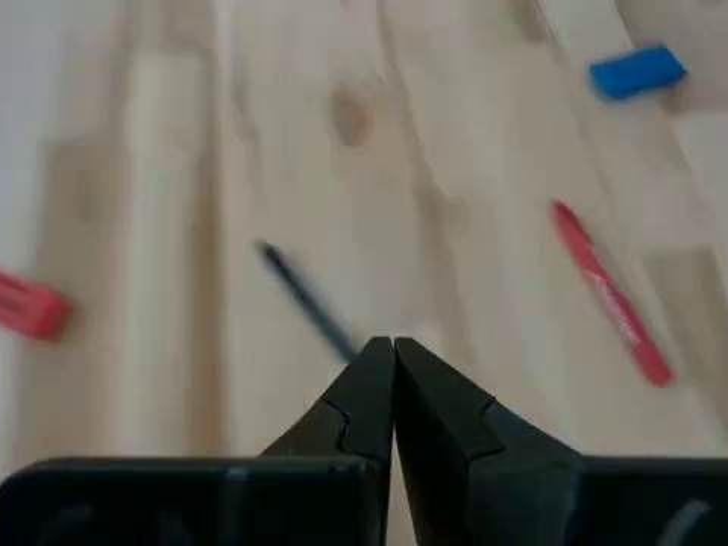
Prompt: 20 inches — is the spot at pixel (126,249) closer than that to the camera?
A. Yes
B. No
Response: A. Yes

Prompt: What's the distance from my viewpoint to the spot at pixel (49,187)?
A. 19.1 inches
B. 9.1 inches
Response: B. 9.1 inches

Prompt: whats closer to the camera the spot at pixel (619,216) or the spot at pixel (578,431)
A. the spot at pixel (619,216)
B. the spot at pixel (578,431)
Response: B. the spot at pixel (578,431)

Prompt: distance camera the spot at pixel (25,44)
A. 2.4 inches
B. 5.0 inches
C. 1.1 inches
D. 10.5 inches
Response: D. 10.5 inches

